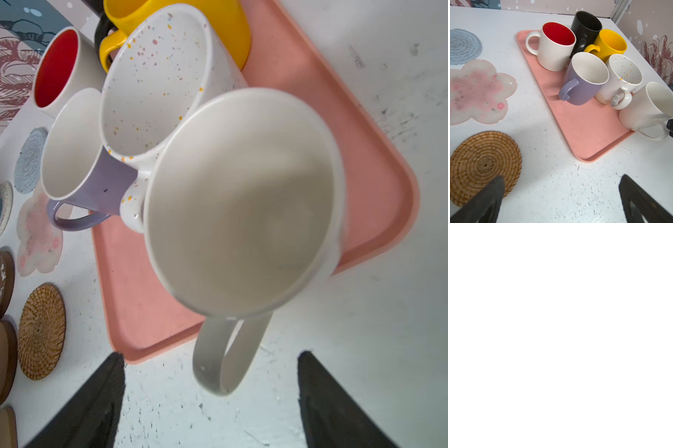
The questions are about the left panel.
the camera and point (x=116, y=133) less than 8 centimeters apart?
Nope.
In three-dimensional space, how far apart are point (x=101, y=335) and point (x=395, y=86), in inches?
Approximately 12.8 inches.
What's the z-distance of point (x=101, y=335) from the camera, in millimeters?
Approximately 263 millimeters.
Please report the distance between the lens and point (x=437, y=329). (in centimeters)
Approximately 14.0 centimeters.
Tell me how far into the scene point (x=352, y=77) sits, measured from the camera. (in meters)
Approximately 0.183 meters.
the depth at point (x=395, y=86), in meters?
Approximately 0.169 meters.
